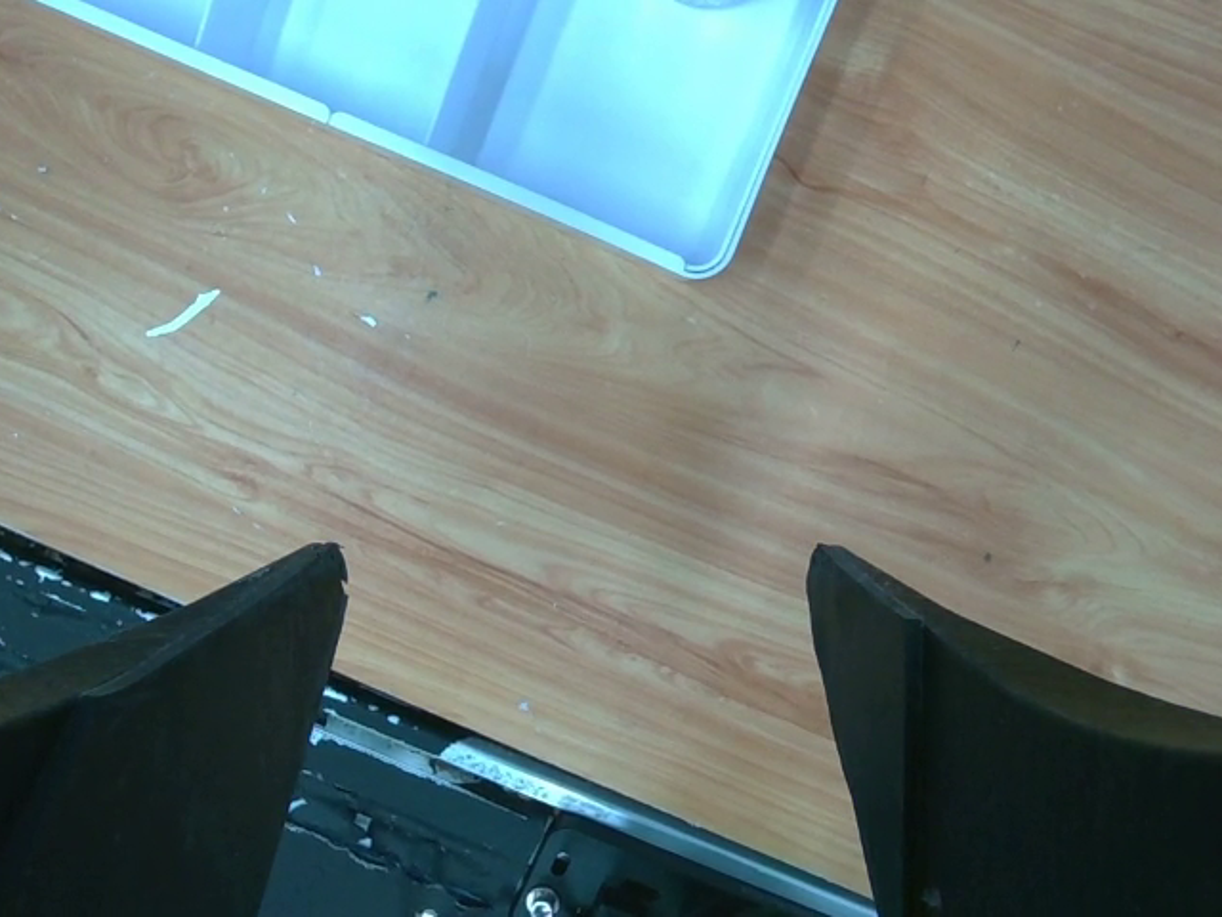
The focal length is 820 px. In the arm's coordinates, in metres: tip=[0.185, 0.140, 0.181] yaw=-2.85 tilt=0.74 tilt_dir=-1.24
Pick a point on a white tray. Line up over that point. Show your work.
White tray: at (598, 106)
Spot straight below the gripper: (604, 451)
Error right in the image ≈ -0.002 m
Error up in the image ≈ 0.124 m
Image right, in the arm's axes = (cos(yaw), sin(yaw)) = (cos(-2.85), sin(-2.85)) = (-0.958, -0.287)
Image up, in the arm's axes = (-sin(yaw), cos(yaw)) = (0.287, -0.958)
Move = error right × image right + error up × image up = -0.002 × (-0.958, -0.287) + 0.124 × (0.287, -0.958) = (0.038, -0.118) m
New position = tip + move = (0.185, 0.140) + (0.038, -0.118) = (0.223, 0.022) m
Distance to move = √(0.038² + (-0.118)²) = 0.124 m
Lined up to begin with (within 0.02 m)? 0.124 ≥ 0.02, so no
